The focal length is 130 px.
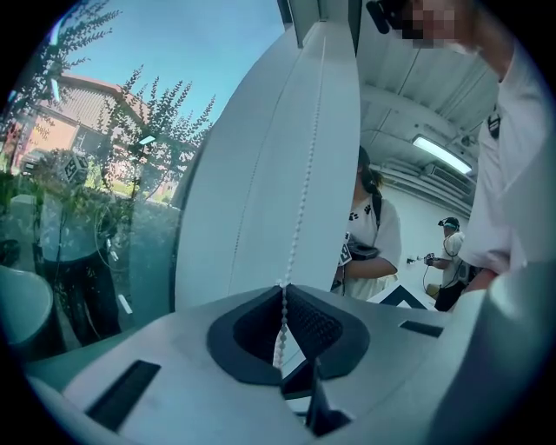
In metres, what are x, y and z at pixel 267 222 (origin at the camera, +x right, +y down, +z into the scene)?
(-0.023, 0.001, 0.243)

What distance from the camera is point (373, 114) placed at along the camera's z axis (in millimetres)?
1120

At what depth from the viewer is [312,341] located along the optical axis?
0.067m

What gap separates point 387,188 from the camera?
2.029 meters

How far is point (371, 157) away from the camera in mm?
1927

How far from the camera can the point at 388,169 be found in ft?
5.591

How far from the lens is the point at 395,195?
1.977m

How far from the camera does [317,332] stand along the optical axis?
0.065 metres

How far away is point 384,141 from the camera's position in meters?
1.443

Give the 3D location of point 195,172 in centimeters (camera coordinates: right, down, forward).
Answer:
(-21.5, -12.7, 29.3)

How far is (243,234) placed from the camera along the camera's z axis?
0.797 feet

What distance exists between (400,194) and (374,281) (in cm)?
245.7

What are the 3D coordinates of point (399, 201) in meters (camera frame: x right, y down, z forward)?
(2.253, -0.386, 1.950)
